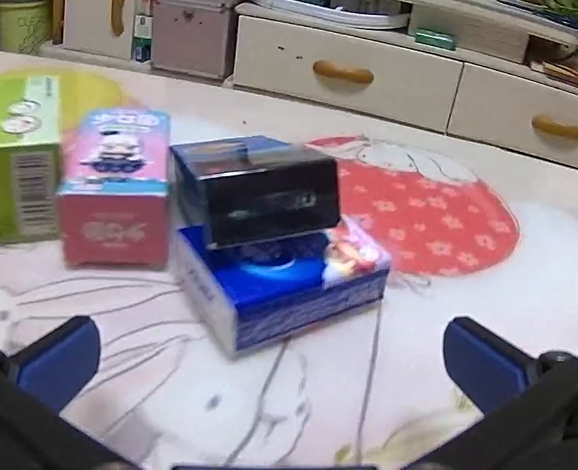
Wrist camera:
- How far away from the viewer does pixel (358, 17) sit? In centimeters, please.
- around 107.6 centimeters
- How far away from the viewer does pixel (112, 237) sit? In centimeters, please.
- around 19.2 centimeters
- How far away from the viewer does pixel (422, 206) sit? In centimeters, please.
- around 27.2 centimeters
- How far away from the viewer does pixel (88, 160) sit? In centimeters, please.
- around 19.8 centimeters
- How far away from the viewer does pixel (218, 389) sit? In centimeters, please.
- around 16.4 centimeters
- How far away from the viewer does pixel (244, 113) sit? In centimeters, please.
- around 34.0 centimeters
